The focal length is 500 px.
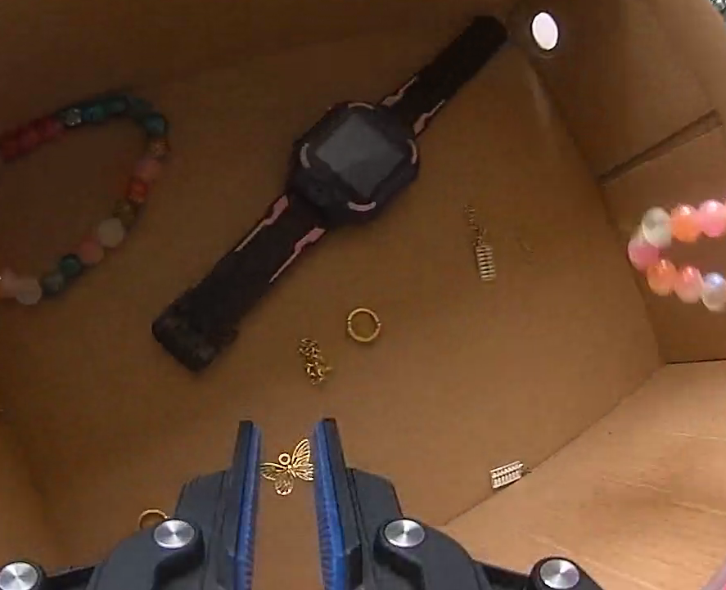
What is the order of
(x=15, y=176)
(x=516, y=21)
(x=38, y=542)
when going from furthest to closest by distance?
1. (x=516, y=21)
2. (x=15, y=176)
3. (x=38, y=542)

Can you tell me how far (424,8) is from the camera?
0.210m

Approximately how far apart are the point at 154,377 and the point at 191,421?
0.070ft

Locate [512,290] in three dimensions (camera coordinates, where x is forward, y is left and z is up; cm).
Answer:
(22.4, -6.9, 0.2)

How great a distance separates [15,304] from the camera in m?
0.156

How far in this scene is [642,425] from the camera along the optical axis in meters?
0.204

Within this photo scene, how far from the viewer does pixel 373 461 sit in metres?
0.192

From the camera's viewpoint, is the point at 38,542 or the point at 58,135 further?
the point at 58,135

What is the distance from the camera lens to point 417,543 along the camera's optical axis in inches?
2.88

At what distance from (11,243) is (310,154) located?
122 mm

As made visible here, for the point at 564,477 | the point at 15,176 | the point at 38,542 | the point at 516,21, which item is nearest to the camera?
the point at 38,542

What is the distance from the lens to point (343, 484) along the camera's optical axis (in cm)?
9.0

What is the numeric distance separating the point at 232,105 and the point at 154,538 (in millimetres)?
172

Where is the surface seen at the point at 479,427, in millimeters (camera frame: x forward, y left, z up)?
(209, -51, -56)

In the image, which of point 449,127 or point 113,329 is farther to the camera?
point 449,127

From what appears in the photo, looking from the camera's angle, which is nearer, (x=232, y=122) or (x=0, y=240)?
(x=0, y=240)

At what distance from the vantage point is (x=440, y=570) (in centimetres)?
6.7

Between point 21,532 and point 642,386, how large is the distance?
29.3 cm

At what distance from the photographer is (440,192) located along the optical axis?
218 mm

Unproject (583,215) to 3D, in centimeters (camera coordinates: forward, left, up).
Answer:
(24.5, -11.6, 4.1)

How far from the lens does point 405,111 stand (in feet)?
0.700

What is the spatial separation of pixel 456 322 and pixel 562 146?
118mm

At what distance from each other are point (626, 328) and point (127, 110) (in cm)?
26.1
